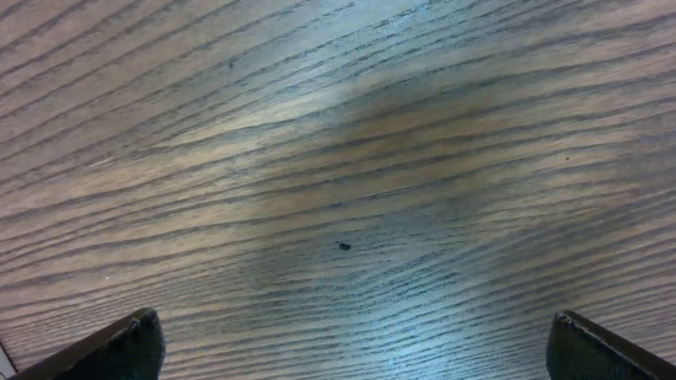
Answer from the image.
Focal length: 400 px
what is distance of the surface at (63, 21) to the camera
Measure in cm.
15.4
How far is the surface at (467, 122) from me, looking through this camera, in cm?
14.2
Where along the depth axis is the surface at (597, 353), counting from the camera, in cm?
7.4
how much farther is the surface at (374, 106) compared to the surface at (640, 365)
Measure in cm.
8.1
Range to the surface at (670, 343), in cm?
15.2
